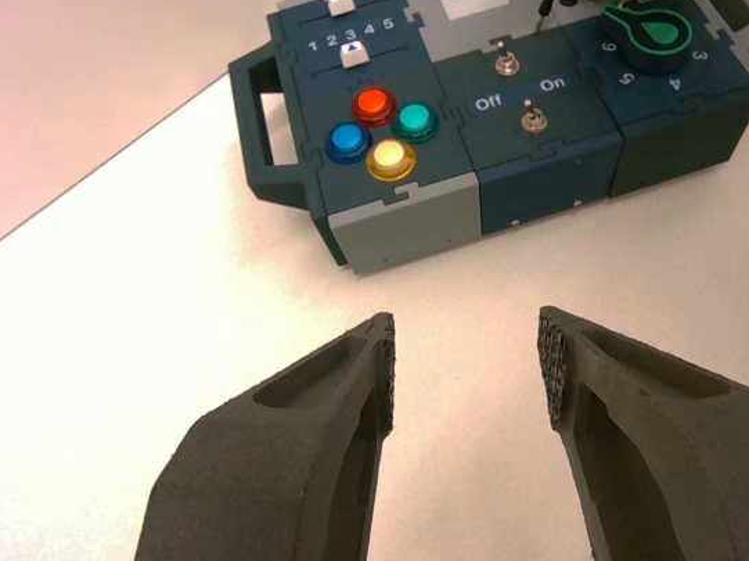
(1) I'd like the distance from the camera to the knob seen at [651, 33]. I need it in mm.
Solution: Around 399 millimeters.
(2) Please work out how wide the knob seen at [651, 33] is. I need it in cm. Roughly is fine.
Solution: I'd put it at 5 centimeters.
